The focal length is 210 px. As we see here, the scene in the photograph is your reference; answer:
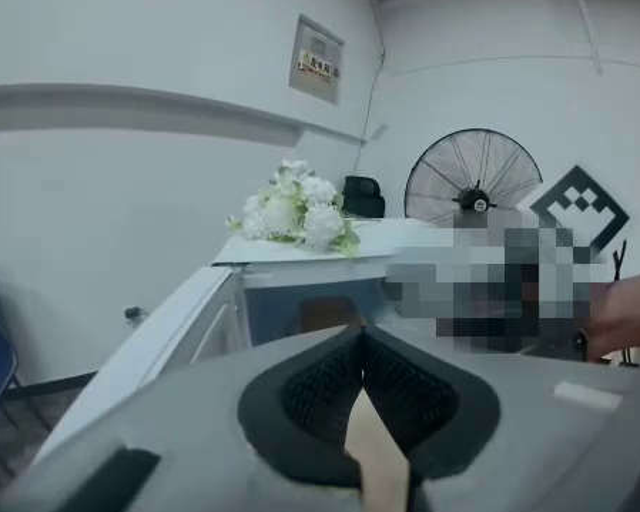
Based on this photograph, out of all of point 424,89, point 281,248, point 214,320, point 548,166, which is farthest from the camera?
point 424,89

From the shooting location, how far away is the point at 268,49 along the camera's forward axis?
36.19 inches

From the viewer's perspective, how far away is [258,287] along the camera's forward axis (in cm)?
25.0

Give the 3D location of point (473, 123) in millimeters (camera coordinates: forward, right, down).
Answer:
(1097, 1075, -929)

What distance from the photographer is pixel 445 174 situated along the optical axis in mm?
935

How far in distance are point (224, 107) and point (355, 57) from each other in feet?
3.898

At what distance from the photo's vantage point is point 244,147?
119.5 cm

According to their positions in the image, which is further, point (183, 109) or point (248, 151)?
point (248, 151)

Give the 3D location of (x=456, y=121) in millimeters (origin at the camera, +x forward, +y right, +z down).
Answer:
(1183, 988, -977)

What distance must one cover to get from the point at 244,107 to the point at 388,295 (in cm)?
119.3

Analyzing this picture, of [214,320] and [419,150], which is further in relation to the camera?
[419,150]

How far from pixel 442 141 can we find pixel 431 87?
0.872 m

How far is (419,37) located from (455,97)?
2.304 feet

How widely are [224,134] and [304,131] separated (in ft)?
1.768

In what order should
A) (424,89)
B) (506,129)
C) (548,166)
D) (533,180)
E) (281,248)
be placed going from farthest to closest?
(424,89) → (506,129) → (548,166) → (533,180) → (281,248)

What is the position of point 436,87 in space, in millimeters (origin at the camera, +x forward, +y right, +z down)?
(1205, 881, -1312)

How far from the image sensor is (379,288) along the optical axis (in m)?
0.518

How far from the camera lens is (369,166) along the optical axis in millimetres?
1775

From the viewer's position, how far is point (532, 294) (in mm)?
92

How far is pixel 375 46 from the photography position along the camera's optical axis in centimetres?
136.9

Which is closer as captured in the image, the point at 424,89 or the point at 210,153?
the point at 210,153

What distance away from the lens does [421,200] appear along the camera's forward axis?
1.034 metres

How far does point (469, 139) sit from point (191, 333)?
4.037 feet
